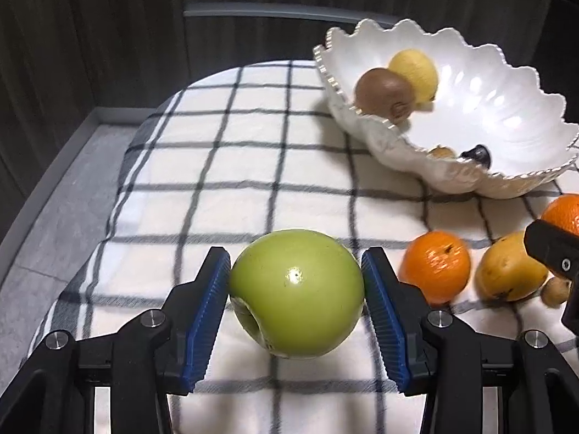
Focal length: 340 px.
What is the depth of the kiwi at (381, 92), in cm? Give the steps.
Actual span ~ 5.9 cm
Edge pixels: (356, 84), (415, 104)
Span in the image = sqrt((415 - 356)**2 + (104 - 84)**2) = 62 px
Distance from the camera = focal length * actual span / span in the image = 340 * 5.9 / 62 = 32.4 cm
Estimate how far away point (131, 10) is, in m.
0.794
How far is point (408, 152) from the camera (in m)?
0.227
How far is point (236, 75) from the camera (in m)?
0.405
